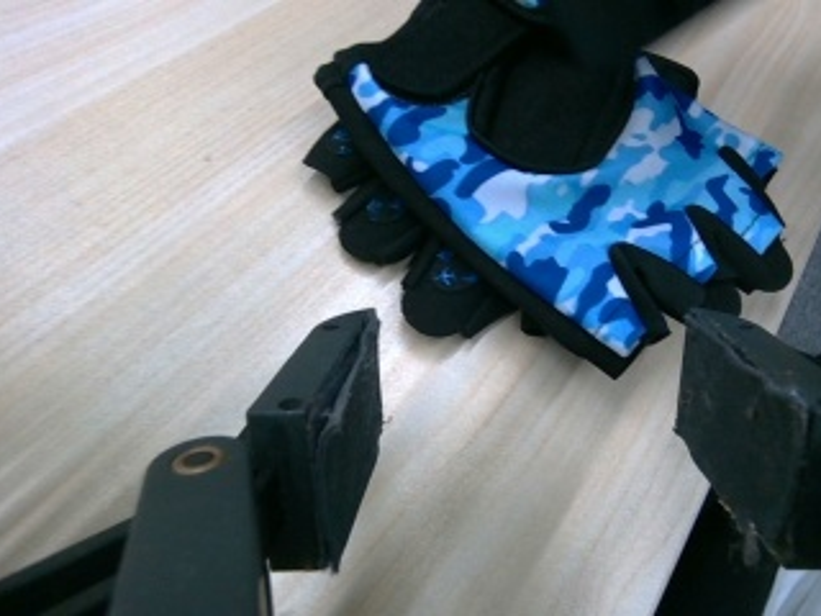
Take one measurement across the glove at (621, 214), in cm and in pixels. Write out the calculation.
True size ~ 11.2 cm
Opposite edges: (355, 193), (782, 227)
Size in pixels = sqrt((782 - 355)**2 + (227 - 193)**2) = 428 px
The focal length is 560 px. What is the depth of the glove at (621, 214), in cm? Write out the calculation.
Depth = focal length * true size / size in pixels = 560 * 11.2 / 428 = 14.7 cm
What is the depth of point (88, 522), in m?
0.103
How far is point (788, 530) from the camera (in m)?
0.069
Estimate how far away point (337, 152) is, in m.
0.146
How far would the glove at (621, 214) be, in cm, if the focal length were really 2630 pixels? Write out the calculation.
Depth = focal length * true size / size in pixels = 2630 * 11.2 / 428 = 68.8 cm
